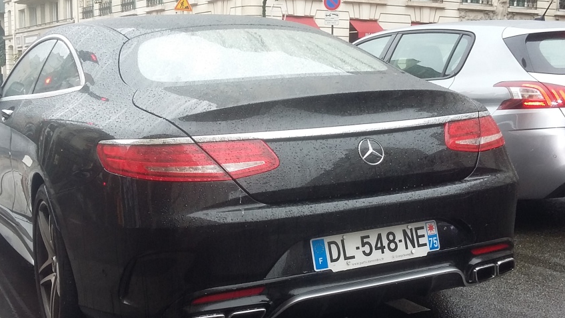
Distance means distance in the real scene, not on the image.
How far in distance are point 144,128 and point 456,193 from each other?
1.22m

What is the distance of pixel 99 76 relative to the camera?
11.7ft

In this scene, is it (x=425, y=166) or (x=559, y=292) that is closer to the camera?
(x=425, y=166)

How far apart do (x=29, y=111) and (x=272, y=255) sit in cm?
186

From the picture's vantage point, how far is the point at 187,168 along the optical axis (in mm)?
2774

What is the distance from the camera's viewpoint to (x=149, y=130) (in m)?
2.87

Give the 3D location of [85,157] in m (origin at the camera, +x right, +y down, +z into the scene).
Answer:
(-0.74, -0.01, 3.05)

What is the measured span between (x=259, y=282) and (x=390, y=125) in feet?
2.59

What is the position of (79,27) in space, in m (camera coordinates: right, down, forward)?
(-1.07, -0.69, 4.29)

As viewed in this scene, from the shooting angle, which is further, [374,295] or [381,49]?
[381,49]

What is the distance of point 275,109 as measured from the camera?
298cm

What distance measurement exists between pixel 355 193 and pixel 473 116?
2.33 ft

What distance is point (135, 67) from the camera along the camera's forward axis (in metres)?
3.45

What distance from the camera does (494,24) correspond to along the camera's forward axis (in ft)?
20.4

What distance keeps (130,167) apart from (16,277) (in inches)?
89.8

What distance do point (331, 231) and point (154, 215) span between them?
2.09ft

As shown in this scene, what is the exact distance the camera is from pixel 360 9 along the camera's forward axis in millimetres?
33724

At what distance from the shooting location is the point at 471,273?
128 inches

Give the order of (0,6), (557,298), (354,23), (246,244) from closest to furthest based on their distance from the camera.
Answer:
1. (246,244)
2. (557,298)
3. (354,23)
4. (0,6)

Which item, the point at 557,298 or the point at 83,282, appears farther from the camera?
the point at 557,298

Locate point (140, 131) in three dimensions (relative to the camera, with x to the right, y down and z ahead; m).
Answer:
(-0.50, -0.10, 2.88)

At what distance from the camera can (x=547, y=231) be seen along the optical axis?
5.87m

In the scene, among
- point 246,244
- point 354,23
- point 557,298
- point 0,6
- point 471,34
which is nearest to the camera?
point 246,244
